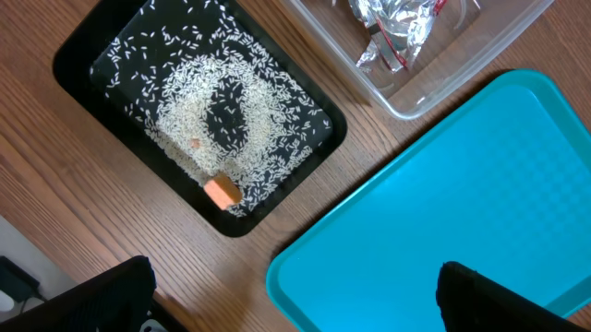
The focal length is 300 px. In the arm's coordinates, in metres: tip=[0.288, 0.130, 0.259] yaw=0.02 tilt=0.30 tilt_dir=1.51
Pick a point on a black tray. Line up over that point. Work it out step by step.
Black tray: pixel (74, 55)
Spot straight below the gripper: (290, 161)
Gap right in the picture ≈ -0.228 m
Gap up in the picture ≈ 0.114 m
Picture right, in the arm's axes = (cos(yaw), sin(yaw)) = (cos(0.02), sin(0.02)) = (1.000, 0.020)
Picture up, in the arm's axes = (-sin(yaw), cos(yaw)) = (-0.020, 1.000)
Move = gap right · picture right + gap up · picture up = -0.228 · (1.000, 0.020) + 0.114 · (-0.020, 1.000) = (-0.230, 0.109) m
Goal = tip + move = (0.288, 0.130) + (-0.230, 0.109) = (0.058, 0.239) m
Distance to move = √((-0.230)² + 0.109²) = 0.255 m
Lined up before moving (within 0.02 m)? 0.255 ≥ 0.02, so no
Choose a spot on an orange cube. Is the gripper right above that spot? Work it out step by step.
Orange cube: pixel (223, 192)
Spot straight below the gripper: (290, 161)
Gap right in the picture ≈ -0.073 m
Gap up in the picture ≈ -0.030 m
Picture right, in the arm's axes = (cos(yaw), sin(yaw)) = (cos(0.02), sin(0.02)) = (1.000, 0.020)
Picture up, in the arm's axes = (-sin(yaw), cos(yaw)) = (-0.020, 1.000)
Move = gap right · picture right + gap up · picture up = -0.073 · (1.000, 0.020) + (-0.030) · (-0.020, 1.000) = (-0.072, -0.031) m
Goal = tip + move = (0.288, 0.130) + (-0.072, -0.031) = (0.216, 0.099) m
Distance to move = √((-0.072)² + (-0.031)²) = 0.078 m
Lined up (within 0.02 m)? 0.078 ≥ 0.02, so no
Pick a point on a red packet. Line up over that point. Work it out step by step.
Red packet: pixel (394, 56)
Spot straight below the gripper: (290, 161)
Gap right in the picture ≈ 0.111 m
Gap up in the picture ≈ 0.116 m
Picture right, in the arm's axes = (cos(yaw), sin(yaw)) = (cos(0.02), sin(0.02)) = (1.000, 0.020)
Picture up, in the arm's axes = (-sin(yaw), cos(yaw)) = (-0.020, 1.000)
Move = gap right · picture right + gap up · picture up = 0.111 · (1.000, 0.020) + 0.116 · (-0.020, 1.000) = (0.109, 0.118) m
Goal = tip + move = (0.288, 0.130) + (0.109, 0.118) = (0.397, 0.248) m
Distance to move = √(0.109² + 0.118²) = 0.161 m
Lined up before moving (within 0.02 m)? 0.161 ≥ 0.02, so no
